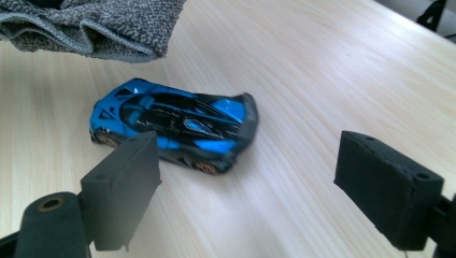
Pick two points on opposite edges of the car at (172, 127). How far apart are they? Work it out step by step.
Actual span ≈ 6.6 cm
Edges: (168, 160), (178, 89)
Span in the image = √((178 - 168)² + (160 - 89)²) = 72 px
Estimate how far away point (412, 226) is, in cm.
6.3
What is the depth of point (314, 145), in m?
0.209
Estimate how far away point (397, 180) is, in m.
0.065
